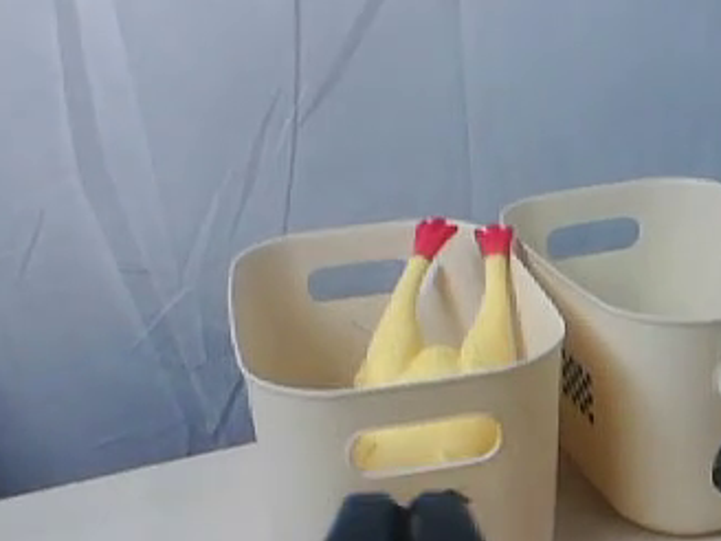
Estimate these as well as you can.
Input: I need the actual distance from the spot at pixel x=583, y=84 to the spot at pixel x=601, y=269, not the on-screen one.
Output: approx. 7.0 in
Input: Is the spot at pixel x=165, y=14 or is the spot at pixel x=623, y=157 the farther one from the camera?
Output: the spot at pixel x=623, y=157
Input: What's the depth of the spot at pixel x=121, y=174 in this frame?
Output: approx. 33.0 in
